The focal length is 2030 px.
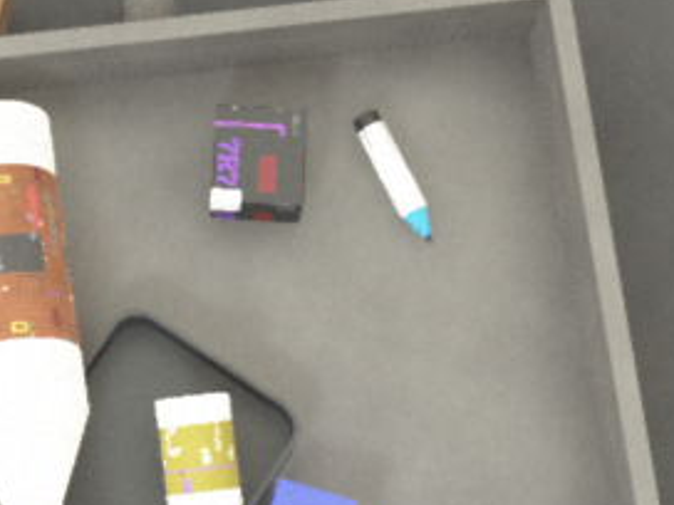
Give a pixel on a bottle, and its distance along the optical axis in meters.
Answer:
(201,474), 1.160 meters

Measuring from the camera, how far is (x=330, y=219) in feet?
4.19

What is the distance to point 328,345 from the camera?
1260mm

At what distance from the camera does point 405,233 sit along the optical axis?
127.9 cm

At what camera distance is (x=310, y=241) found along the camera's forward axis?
4.179 feet

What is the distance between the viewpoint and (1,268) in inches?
45.49

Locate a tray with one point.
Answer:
[130,444]

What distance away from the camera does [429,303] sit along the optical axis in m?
1.27
